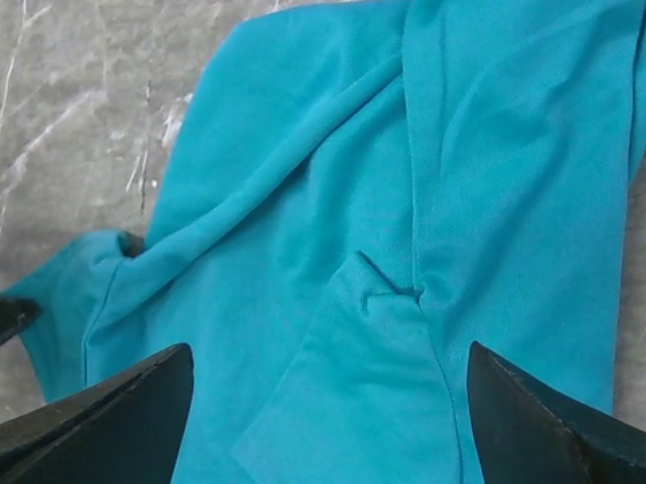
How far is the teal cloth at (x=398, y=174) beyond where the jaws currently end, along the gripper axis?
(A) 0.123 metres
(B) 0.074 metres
(A) 0.123 metres
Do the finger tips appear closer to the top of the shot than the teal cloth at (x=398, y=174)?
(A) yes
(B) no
(B) no
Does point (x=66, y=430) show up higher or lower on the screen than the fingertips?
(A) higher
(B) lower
(B) lower
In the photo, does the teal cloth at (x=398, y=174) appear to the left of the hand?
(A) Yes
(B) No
(B) No
